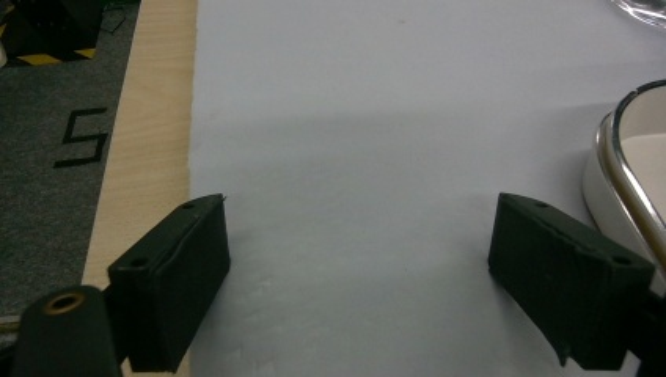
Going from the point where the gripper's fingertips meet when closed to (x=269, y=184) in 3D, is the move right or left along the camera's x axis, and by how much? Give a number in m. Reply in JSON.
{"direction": "left", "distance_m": 0.029}

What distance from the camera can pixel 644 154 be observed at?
0.381ft

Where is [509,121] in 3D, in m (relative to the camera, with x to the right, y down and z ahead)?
(0.068, -0.026, 0.131)

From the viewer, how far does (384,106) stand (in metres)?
0.134

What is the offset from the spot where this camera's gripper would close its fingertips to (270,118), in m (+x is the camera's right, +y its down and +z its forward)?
(-0.034, -0.035, 0.019)

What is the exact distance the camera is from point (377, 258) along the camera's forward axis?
0.301 feet

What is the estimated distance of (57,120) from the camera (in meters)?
0.954

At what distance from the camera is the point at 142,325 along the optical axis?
0.206 ft

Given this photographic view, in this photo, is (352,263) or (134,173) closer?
(352,263)

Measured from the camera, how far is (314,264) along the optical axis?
0.297 ft

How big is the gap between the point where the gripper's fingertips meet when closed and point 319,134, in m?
0.029

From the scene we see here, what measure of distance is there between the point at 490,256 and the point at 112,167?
5.77 inches

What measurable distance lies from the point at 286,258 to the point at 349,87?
0.080 m

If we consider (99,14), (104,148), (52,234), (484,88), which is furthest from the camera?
(99,14)

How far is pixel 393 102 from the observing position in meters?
0.136

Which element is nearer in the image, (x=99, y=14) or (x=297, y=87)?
(x=297, y=87)

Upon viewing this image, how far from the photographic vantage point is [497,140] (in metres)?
0.127

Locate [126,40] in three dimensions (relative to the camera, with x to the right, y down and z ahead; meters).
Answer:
(-0.682, -0.491, 1.116)

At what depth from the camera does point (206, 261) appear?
7.8cm

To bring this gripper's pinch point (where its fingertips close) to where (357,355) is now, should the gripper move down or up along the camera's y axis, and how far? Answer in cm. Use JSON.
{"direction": "down", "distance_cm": 3.8}

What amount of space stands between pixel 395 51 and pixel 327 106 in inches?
1.82

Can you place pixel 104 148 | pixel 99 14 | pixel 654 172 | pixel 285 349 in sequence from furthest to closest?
pixel 99 14 > pixel 104 148 > pixel 654 172 > pixel 285 349

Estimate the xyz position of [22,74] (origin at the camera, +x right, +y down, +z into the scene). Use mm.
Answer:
(-952, -351, 1040)

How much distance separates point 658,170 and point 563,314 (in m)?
0.084

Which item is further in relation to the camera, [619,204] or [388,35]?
[388,35]

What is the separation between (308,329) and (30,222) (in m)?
1.012

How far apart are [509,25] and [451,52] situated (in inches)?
1.38
